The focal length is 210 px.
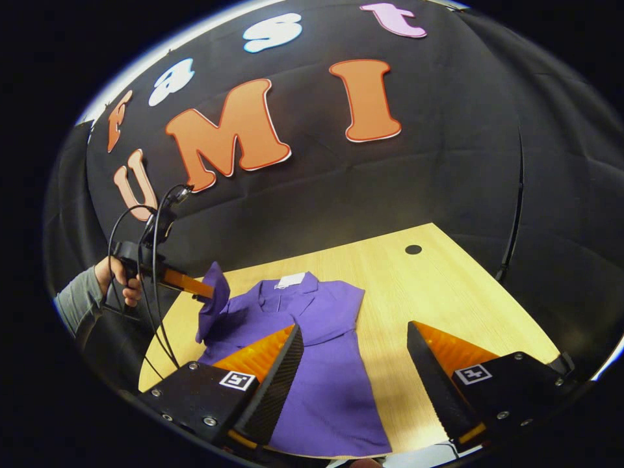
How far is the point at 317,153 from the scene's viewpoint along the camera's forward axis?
0.530 m

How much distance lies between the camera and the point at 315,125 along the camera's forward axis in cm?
47.5

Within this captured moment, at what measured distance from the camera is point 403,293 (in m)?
0.442

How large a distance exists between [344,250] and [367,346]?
42.9 centimetres

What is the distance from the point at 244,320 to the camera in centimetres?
48.8

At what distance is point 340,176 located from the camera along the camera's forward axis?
57.9 cm

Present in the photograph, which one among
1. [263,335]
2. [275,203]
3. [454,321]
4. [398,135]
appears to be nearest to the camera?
[454,321]

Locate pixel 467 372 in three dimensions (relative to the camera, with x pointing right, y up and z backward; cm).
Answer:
(6.4, -6.9, -5.1)

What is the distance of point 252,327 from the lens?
1.476ft

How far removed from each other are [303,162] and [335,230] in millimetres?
290

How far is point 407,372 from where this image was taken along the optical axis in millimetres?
250

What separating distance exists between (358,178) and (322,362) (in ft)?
1.775

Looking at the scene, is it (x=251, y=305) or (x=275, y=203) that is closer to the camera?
(x=251, y=305)

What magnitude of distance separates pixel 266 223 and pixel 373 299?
1.400 feet

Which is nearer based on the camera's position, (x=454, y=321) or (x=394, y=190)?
(x=454, y=321)

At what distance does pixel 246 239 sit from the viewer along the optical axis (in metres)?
0.722

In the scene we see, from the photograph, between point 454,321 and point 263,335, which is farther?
point 263,335

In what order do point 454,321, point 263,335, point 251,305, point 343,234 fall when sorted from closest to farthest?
point 454,321, point 263,335, point 251,305, point 343,234

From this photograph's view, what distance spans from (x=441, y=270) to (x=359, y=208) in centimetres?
33.7

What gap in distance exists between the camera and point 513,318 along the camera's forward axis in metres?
0.230

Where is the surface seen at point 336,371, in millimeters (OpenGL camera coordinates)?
(31, -276, -295)

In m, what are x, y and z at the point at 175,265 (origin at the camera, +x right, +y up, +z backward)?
(-0.624, -0.150, -0.788)

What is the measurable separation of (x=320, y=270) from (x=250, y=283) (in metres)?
0.259
